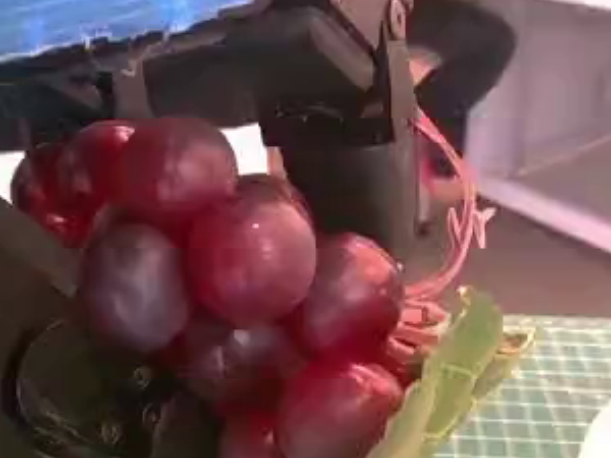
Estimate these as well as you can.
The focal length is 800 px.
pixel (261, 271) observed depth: 102 millimetres.
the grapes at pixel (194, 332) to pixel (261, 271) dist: 14 millimetres.
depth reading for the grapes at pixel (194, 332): 108 millimetres.
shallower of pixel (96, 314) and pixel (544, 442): Pixel (96, 314).
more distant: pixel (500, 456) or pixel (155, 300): Pixel (500, 456).
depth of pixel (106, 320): 99 millimetres.
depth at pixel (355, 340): 111 millimetres.
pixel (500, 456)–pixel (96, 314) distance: 235 millimetres.
